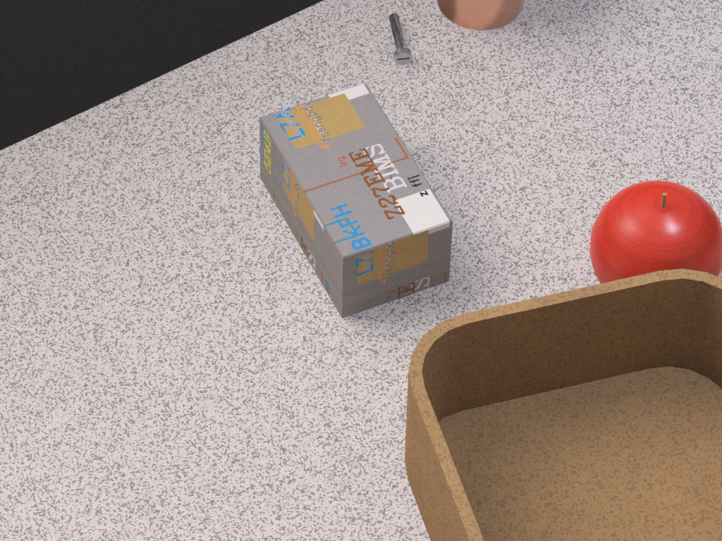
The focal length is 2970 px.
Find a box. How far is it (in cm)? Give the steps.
Location: (355, 200)
Endpoints: (301, 104), (411, 293)
Apparent span = sqrt((411 - 301)**2 + (293 - 104)**2) = 219 px
Real span ~ 12.9 cm
Distance = focal length * real span / apparent span = 2970 * 12.9 / 219 = 174.9 cm
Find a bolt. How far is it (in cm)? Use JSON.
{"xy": [400, 51], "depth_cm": 181.0}
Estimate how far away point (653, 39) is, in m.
1.835
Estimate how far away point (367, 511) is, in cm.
160.4
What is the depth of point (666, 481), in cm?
161.6
